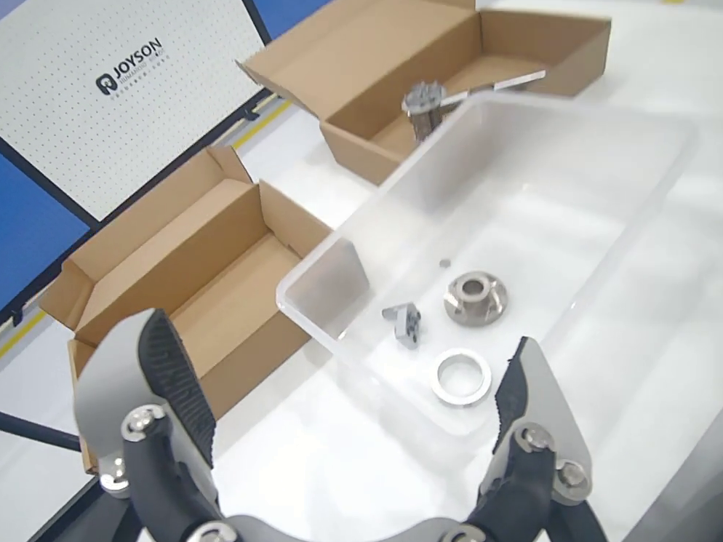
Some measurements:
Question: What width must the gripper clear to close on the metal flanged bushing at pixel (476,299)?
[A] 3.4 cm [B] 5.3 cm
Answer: B

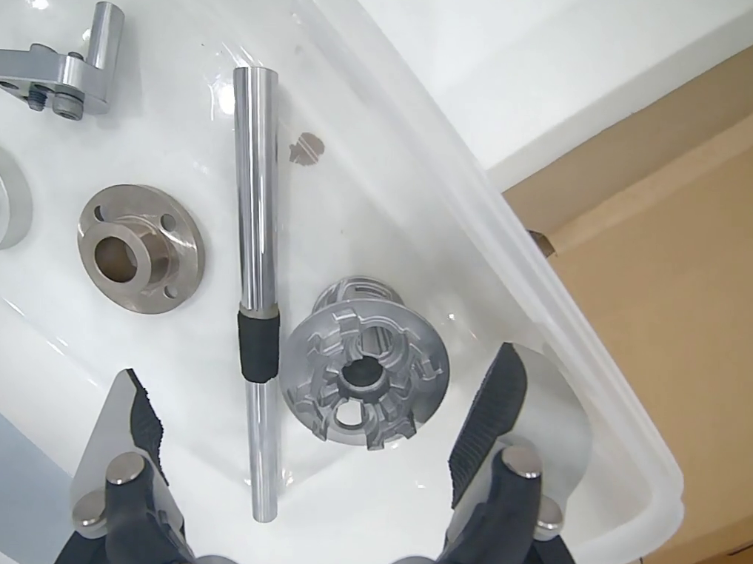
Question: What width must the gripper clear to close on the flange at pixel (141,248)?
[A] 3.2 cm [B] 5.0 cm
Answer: B

